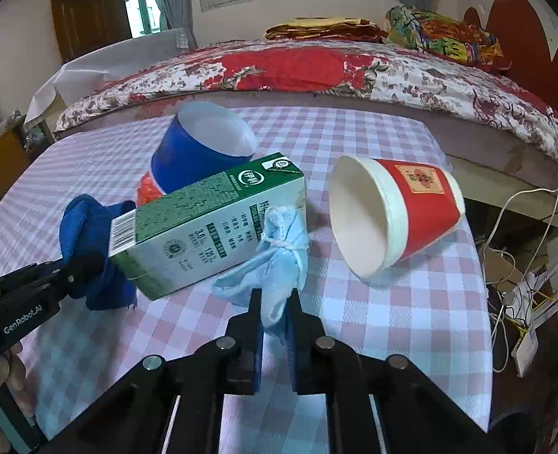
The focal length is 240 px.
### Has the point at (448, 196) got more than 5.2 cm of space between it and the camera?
yes

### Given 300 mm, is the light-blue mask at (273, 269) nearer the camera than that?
yes

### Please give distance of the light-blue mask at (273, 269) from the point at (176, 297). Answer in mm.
Close to 84 mm.

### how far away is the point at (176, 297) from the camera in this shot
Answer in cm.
15.4 cm or so.

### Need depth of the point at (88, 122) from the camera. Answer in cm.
The depth is 52.8 cm.

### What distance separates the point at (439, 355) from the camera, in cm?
It's 10.3 cm away.

